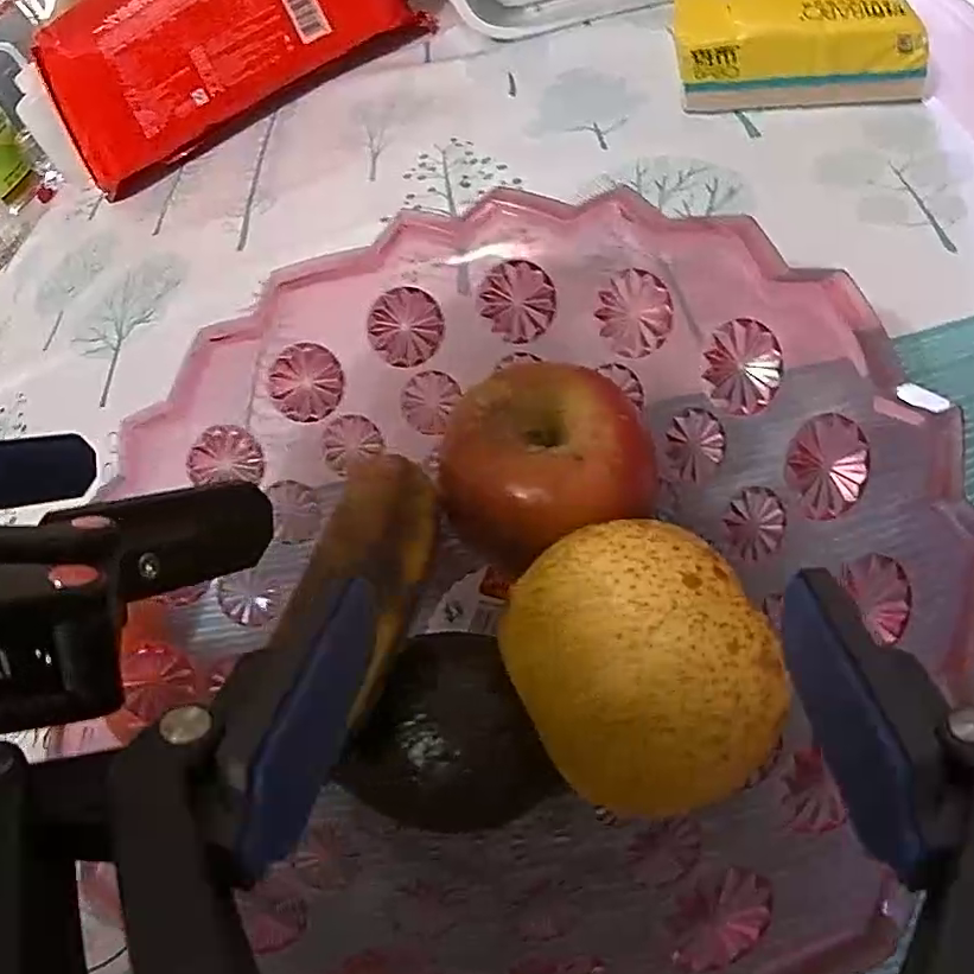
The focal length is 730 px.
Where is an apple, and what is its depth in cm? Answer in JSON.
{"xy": [545, 451], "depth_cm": 19.6}
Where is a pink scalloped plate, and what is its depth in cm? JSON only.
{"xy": [571, 954], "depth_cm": 13.6}
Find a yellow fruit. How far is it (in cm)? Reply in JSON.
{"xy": [643, 666], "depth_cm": 13.8}
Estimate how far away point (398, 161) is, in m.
0.41
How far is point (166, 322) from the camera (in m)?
0.38
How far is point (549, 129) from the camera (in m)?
0.40
